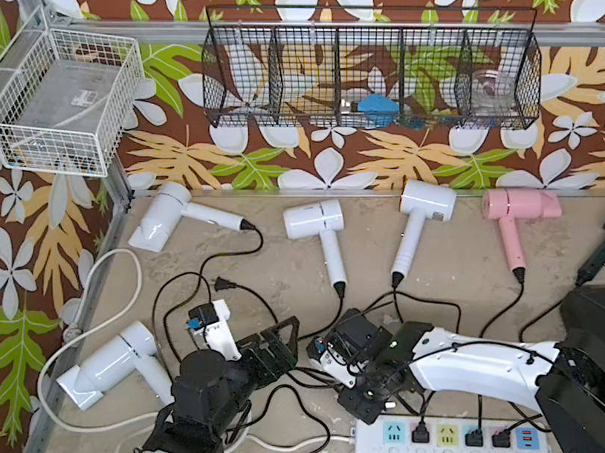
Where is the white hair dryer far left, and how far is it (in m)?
(170, 203), 1.142 m
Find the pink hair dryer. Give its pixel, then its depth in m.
(505, 206), 1.136 m
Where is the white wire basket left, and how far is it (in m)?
(63, 104), 0.865 m
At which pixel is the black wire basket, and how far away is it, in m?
(276, 67), 0.983 m
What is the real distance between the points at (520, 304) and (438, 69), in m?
0.467
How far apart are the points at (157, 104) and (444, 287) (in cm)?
67.9
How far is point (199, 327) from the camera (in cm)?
75.6
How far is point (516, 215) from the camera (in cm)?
114.3
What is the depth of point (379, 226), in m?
1.174
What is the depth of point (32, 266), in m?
0.938
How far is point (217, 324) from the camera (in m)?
0.768
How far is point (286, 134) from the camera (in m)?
1.155
